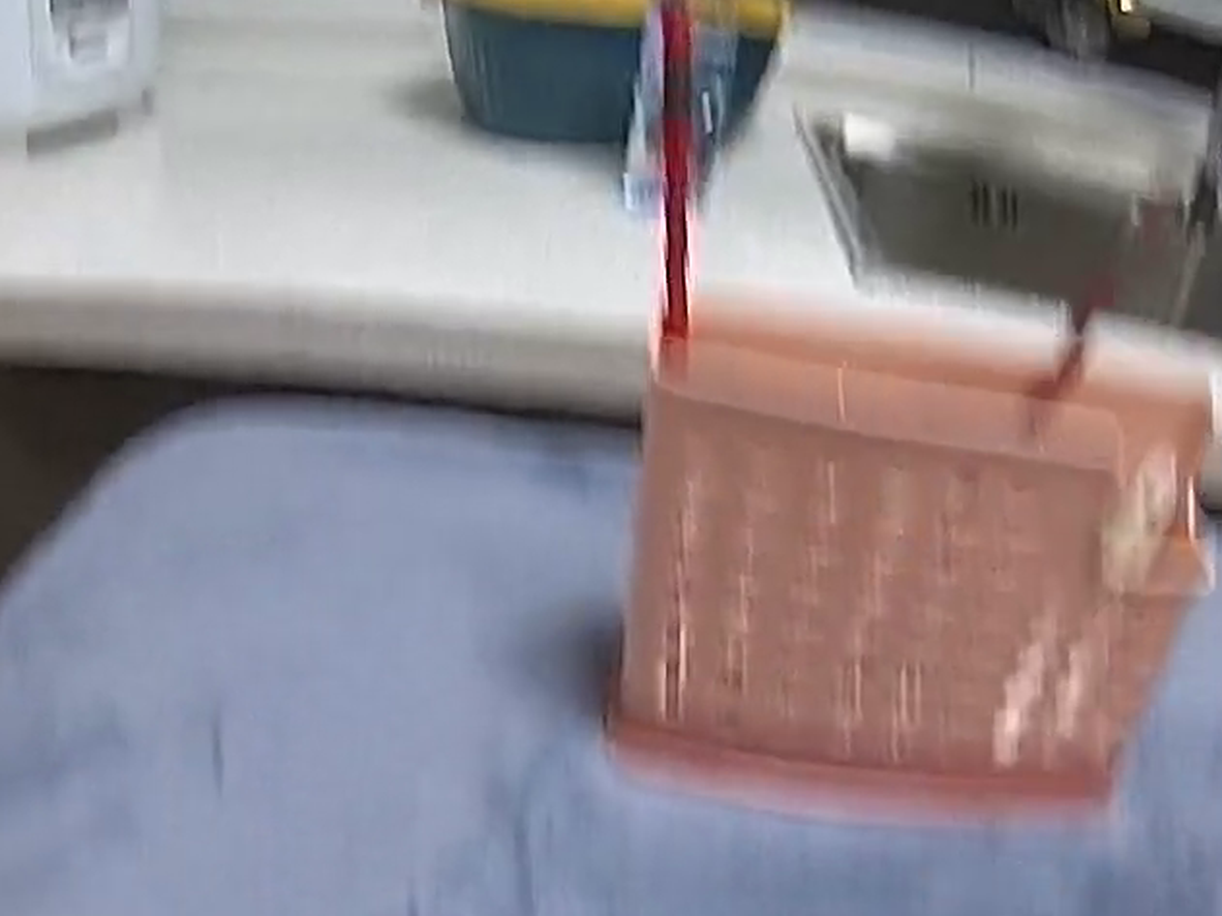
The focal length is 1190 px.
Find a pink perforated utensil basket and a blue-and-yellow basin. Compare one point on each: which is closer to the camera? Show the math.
Pink perforated utensil basket: pixel (913, 580), depth ≈ 34.4 cm
Blue-and-yellow basin: pixel (601, 37), depth ≈ 70.8 cm
Compare the depths: 34.4 < 70.8
Closer: pink perforated utensil basket
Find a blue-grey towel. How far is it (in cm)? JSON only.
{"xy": [326, 847], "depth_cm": 35.2}
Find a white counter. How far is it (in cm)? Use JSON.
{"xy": [270, 190], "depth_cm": 67.8}
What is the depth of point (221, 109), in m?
0.83
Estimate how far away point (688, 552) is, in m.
0.35
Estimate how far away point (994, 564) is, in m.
0.34
